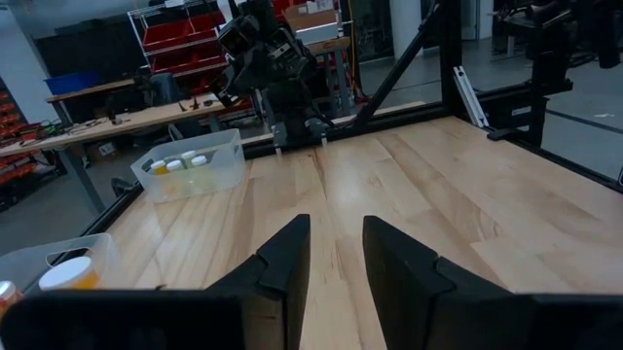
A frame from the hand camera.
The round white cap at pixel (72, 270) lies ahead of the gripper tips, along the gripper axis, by 16.2 centimeters.
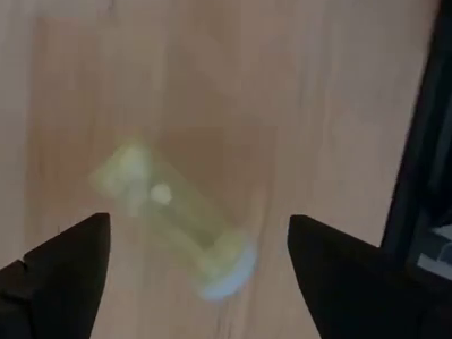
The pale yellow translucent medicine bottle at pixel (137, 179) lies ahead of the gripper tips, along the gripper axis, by 3.9 centimeters.
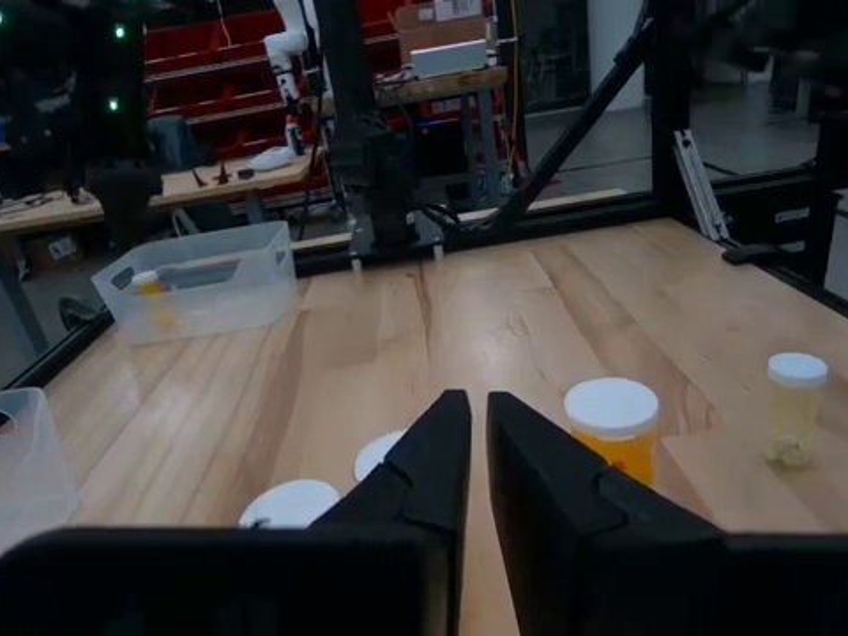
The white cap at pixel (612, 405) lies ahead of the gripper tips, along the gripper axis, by 16.0 centimeters.
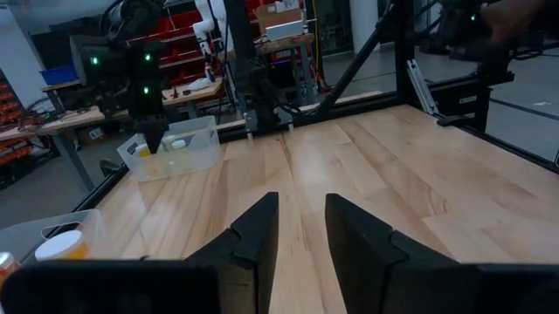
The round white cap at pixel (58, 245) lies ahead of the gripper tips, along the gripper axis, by 16.0 centimeters.
